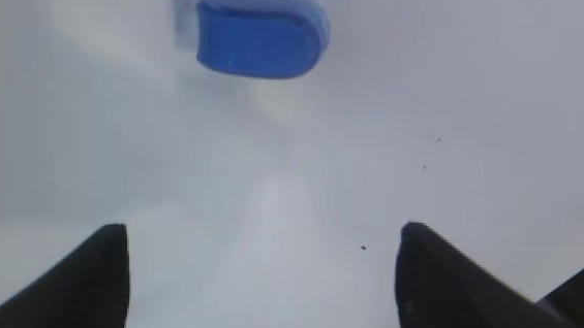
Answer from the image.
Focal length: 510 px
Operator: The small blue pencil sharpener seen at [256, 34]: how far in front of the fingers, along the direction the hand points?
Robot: 0.04 m from the fingertips.
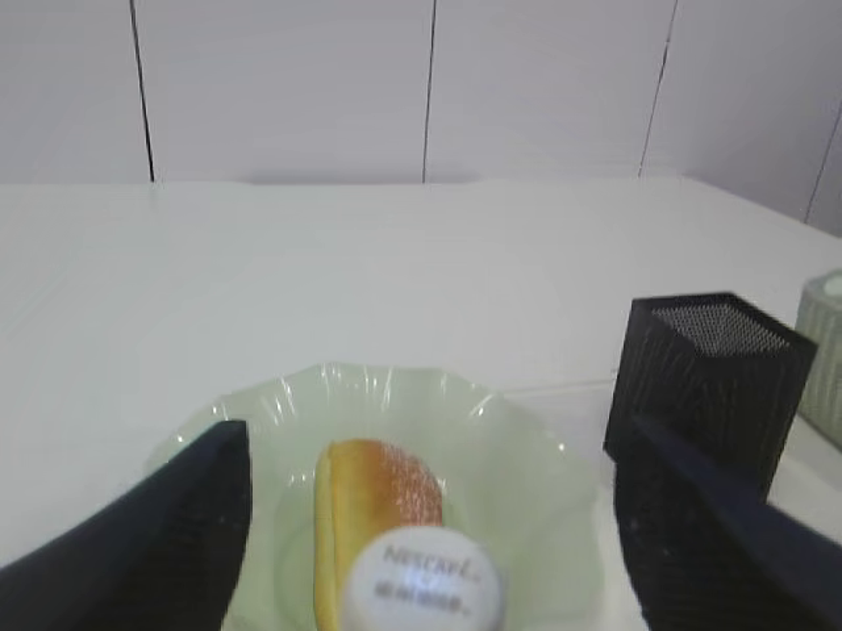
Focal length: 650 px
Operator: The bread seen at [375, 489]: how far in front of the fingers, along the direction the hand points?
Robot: 0.15 m from the fingertips.
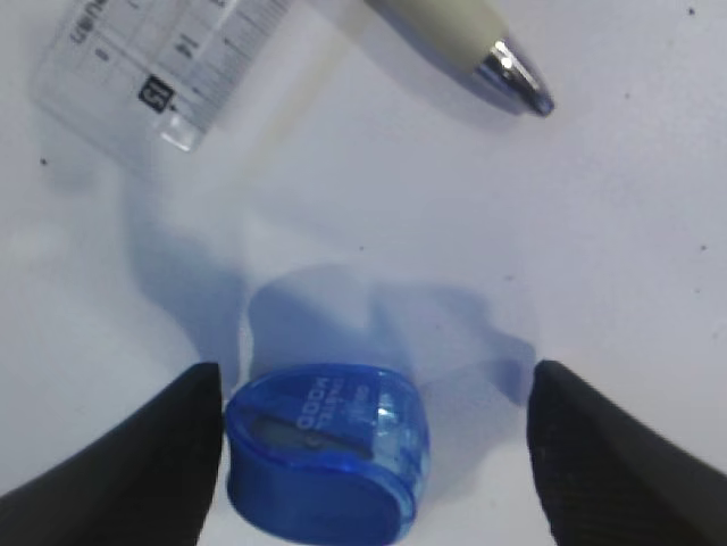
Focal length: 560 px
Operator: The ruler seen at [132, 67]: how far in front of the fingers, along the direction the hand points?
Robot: 0.01 m from the fingertips.
